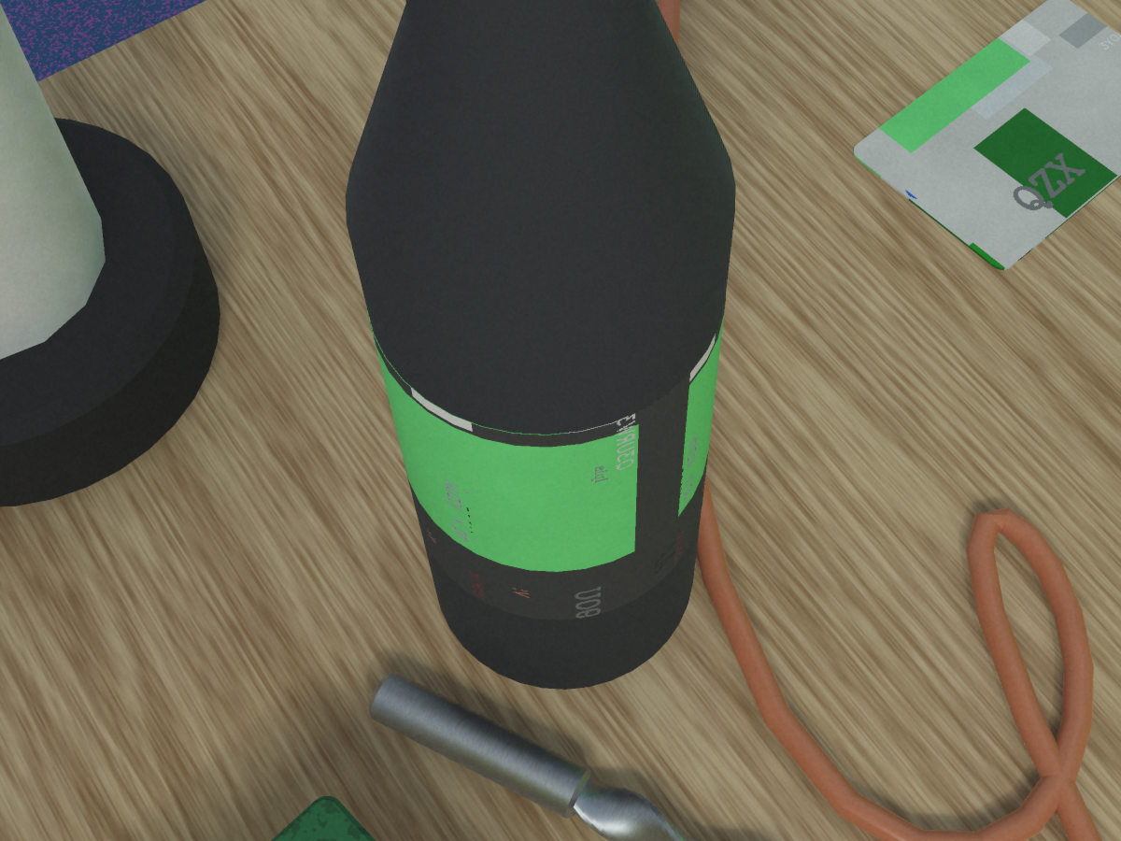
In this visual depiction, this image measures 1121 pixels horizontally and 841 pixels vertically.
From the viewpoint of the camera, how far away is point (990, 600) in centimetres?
34.2

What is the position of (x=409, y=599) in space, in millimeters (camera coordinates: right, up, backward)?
(-35, -41, -353)

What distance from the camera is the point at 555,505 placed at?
0.862 ft

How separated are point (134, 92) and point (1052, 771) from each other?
29.8 centimetres

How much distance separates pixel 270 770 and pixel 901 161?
0.23 metres

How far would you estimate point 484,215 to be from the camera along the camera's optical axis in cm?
20.8

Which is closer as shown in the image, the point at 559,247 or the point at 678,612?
the point at 559,247

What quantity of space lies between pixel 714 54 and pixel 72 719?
0.24 meters

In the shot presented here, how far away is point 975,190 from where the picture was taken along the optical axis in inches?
15.99

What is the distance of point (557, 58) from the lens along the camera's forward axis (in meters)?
0.19

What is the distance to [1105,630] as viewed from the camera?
0.34 meters

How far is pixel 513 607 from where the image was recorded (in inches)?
12.00

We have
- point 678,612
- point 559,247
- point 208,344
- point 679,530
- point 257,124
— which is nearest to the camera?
point 559,247

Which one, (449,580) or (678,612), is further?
(678,612)

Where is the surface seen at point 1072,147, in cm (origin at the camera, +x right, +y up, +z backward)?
(13.7, 7.3, -41.2)

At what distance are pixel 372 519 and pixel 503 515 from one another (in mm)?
101

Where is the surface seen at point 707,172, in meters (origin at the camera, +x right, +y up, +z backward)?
(0.021, 0.036, -0.222)

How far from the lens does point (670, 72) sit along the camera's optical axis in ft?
0.68

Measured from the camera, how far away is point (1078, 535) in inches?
14.03

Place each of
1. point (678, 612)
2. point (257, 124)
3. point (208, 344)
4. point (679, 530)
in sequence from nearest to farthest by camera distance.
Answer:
1. point (679, 530)
2. point (678, 612)
3. point (208, 344)
4. point (257, 124)

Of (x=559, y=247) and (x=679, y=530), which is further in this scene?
(x=679, y=530)

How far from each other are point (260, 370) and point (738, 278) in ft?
0.41

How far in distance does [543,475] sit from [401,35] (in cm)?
7.9
